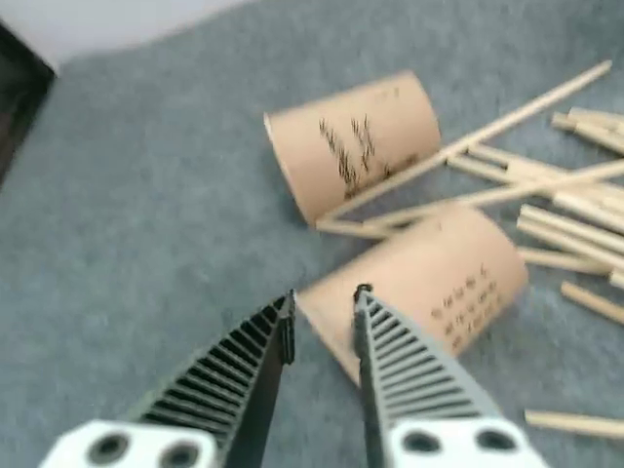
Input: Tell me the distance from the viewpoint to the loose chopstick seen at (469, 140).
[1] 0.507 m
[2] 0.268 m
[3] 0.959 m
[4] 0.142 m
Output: [2]
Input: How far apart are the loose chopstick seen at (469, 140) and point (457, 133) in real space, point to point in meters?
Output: 0.014 m
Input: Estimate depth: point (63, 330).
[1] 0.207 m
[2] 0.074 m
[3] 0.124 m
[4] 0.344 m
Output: [4]
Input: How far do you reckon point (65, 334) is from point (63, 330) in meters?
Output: 0.006 m
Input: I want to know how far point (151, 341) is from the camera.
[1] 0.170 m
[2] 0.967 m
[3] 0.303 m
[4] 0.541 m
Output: [3]
